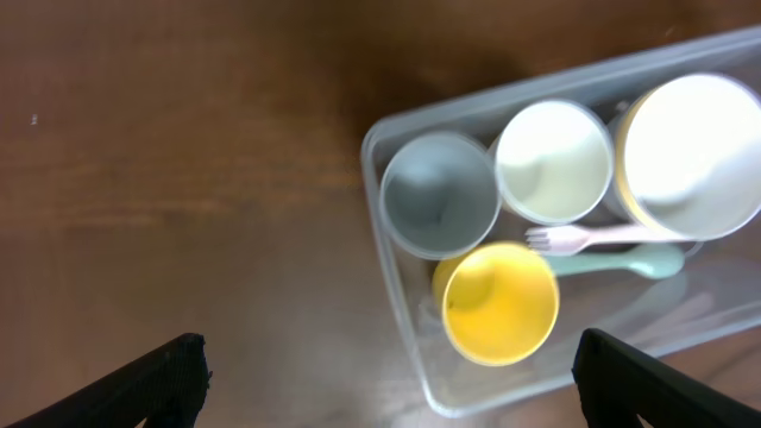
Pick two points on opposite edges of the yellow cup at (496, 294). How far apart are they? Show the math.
Physical span ≈ 7.6 cm
Opposite edges: (481, 248), (519, 359)
Span in pixels = √((519 − 481)² + (359 − 248)²) = 117 px
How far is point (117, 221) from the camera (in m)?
0.311
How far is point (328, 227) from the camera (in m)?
0.325
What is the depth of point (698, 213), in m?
0.303
